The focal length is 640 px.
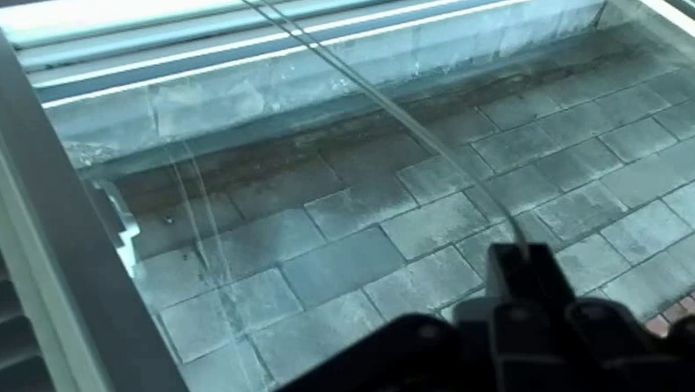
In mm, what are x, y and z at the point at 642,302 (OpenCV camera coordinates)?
(1011, 367, 2122)

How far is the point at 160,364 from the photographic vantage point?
0.304 meters

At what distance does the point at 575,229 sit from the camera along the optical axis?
2348 millimetres

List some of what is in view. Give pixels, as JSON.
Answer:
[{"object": "window", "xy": [91, 253]}, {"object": "cord", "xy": [393, 110]}]

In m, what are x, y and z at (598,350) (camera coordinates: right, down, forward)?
(0.044, 0.027, 0.110)

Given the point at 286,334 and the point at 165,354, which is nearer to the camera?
the point at 165,354

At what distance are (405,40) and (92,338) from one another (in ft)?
1.633

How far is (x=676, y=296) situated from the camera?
7.095 feet

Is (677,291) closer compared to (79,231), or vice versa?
(79,231)

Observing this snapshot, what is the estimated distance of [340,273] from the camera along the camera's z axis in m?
2.066

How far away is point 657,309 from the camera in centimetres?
210.7

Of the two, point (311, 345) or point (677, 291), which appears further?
point (677, 291)

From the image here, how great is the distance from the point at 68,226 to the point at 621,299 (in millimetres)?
2107

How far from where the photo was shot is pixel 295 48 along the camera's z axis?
61.5cm

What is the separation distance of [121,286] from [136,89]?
27.3 centimetres

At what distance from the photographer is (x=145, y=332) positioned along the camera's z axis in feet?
1.039

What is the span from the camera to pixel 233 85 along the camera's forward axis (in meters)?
0.612

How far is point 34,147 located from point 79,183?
0.130 ft
